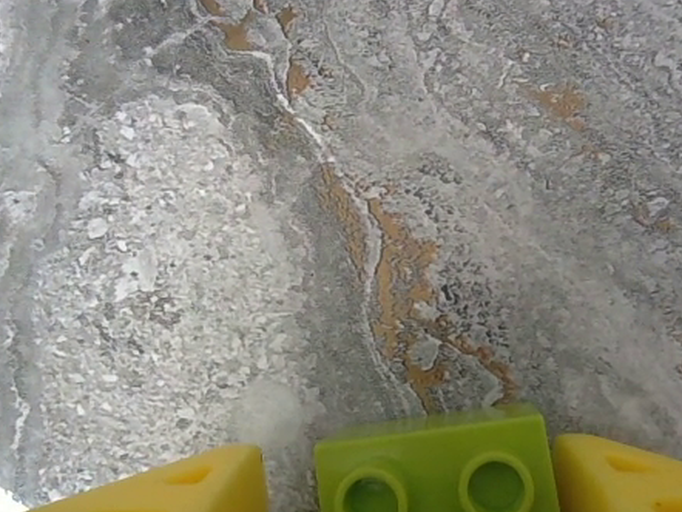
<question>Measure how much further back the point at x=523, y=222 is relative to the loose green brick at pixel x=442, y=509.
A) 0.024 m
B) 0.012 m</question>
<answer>A</answer>
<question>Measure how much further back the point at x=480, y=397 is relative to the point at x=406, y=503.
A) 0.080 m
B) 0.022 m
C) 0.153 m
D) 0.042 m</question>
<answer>B</answer>
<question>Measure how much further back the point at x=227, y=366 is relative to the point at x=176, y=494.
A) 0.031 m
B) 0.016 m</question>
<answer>A</answer>
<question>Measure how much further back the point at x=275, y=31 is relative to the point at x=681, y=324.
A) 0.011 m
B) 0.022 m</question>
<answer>B</answer>
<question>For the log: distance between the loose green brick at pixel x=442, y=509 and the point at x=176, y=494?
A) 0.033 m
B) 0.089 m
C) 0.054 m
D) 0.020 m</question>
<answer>A</answer>
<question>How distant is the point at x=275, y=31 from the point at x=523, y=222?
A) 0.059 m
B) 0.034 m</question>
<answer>A</answer>
